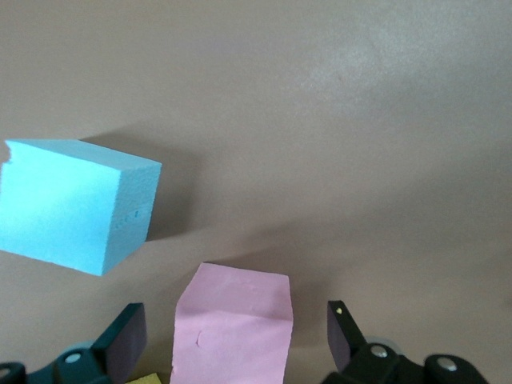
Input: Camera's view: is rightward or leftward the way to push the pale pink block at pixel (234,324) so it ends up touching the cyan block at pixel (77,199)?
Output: leftward
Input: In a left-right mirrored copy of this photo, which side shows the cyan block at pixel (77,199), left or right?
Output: right
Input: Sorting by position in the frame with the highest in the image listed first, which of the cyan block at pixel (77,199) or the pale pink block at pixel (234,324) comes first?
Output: the cyan block
